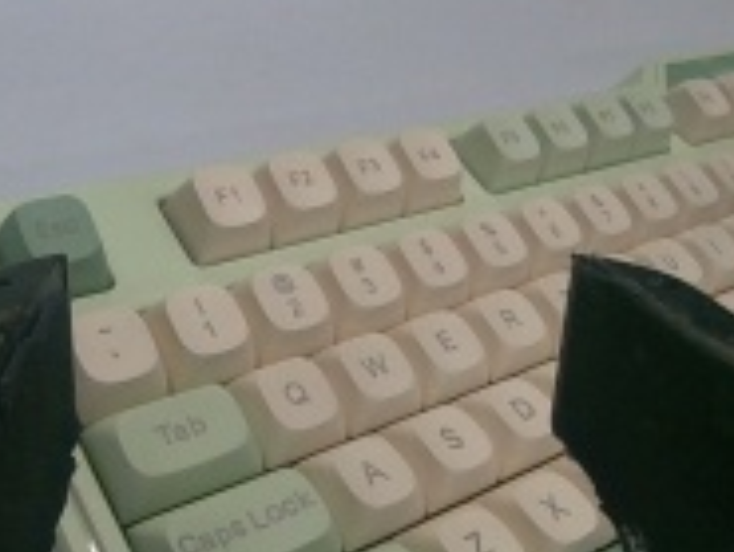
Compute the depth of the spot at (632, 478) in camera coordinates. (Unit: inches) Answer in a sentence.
Relative to the camera, the spot at (632, 478) sits at a depth of 3.7 inches.
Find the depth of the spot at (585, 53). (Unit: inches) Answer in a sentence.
The spot at (585, 53) sits 14.7 inches from the camera.
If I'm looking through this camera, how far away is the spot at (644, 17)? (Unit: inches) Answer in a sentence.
The depth of the spot at (644, 17) is 16.5 inches.
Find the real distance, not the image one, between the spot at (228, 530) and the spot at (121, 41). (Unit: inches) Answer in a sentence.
A string stretched from the spot at (228, 530) to the spot at (121, 41) would measure 7.6 inches.
